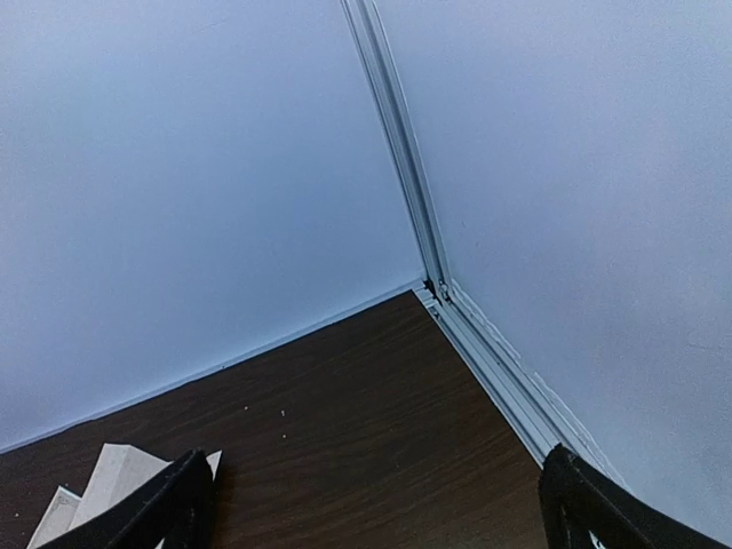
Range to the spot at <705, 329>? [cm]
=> Approx. 14.3cm
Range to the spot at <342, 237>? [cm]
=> Approx. 53.7cm
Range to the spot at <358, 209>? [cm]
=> Approx. 52.7cm
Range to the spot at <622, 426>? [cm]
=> Approx. 23.7cm
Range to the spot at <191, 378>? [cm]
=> Approx. 54.1cm
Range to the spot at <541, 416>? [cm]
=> Approx. 33.3cm
